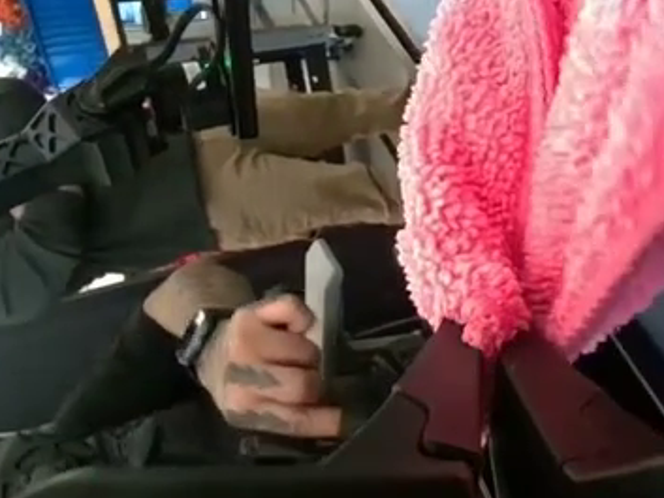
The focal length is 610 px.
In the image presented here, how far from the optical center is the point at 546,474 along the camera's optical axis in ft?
0.219

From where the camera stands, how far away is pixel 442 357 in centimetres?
8.4

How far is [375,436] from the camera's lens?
6.4cm

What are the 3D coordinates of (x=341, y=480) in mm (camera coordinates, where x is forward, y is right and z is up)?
(34, 1, -13)

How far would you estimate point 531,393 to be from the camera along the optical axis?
2.90 inches

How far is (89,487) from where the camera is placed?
37 millimetres

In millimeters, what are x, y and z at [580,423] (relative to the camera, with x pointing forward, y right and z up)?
(64, 27, -19)

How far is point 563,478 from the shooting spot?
0.060 meters

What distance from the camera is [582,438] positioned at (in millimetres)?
61

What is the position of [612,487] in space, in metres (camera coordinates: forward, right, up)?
(0.051, 0.025, -0.021)

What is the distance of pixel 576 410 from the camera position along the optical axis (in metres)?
0.067

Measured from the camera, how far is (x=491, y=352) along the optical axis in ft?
0.291
